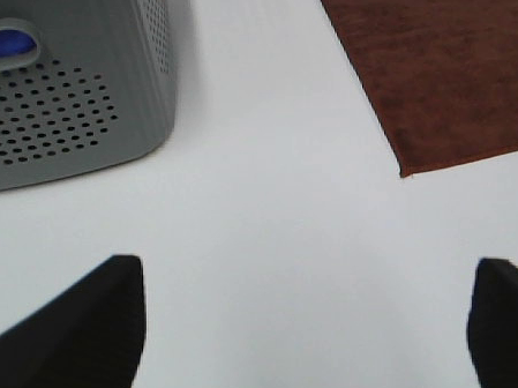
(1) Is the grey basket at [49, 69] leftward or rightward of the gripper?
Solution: left
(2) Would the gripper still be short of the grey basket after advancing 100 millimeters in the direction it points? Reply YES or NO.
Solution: YES
